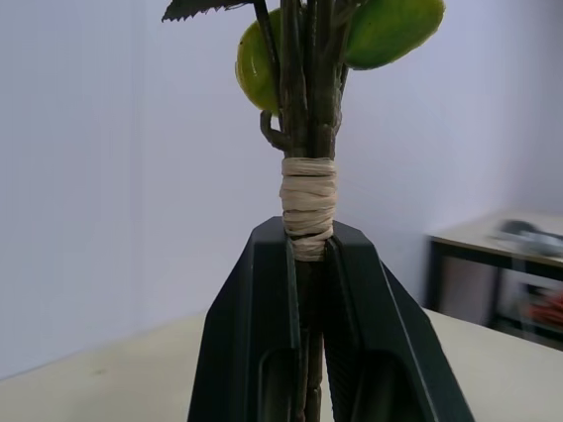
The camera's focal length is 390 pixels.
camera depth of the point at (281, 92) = 8 centimetres.
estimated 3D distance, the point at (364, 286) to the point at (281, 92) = 4 centimetres.
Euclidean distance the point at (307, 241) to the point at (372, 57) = 4 centimetres.
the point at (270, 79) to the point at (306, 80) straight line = 1 centimetre.
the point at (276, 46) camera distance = 9 centimetres.
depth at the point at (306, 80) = 8 centimetres.
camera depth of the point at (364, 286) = 7 centimetres.
